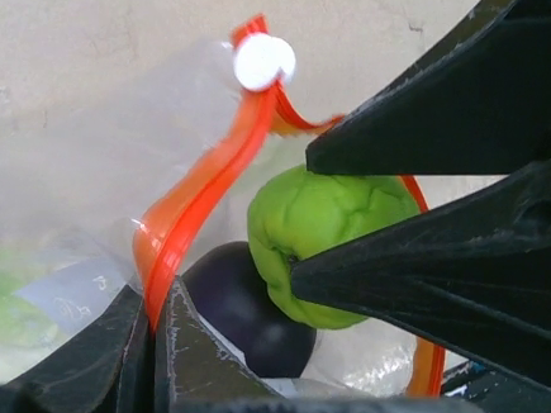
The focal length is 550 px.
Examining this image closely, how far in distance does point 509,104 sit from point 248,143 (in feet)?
0.29

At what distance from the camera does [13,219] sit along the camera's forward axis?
1.121 feet

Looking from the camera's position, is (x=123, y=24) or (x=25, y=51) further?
(x=123, y=24)

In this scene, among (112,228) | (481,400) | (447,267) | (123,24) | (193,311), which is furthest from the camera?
(481,400)

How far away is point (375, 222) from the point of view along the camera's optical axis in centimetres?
20.5

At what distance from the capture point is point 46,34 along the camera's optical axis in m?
0.37

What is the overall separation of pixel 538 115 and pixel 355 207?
0.208ft

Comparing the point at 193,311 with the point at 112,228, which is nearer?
the point at 193,311

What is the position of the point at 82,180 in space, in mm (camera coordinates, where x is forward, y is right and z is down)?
(362, -133, -18)

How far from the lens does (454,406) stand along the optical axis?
0.04m

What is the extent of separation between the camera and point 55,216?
1.150ft

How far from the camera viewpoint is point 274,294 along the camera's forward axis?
0.740ft

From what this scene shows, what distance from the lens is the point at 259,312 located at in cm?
23.4

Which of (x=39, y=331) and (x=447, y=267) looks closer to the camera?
(x=447, y=267)

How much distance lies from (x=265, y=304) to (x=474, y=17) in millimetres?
133

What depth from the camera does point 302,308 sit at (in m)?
0.22

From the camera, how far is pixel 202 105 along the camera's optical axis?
401 mm

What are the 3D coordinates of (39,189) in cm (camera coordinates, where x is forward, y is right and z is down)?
(35.1, -16.0, -1.1)

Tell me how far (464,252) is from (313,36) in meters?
0.34

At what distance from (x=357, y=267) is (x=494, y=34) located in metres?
0.08

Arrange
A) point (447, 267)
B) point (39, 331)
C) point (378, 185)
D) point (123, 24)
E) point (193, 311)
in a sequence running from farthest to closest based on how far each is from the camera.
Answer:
point (123, 24), point (39, 331), point (378, 185), point (447, 267), point (193, 311)

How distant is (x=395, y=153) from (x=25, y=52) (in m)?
0.29

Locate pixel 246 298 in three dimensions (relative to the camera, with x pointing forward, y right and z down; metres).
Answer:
(0.236, -0.013, 0.039)
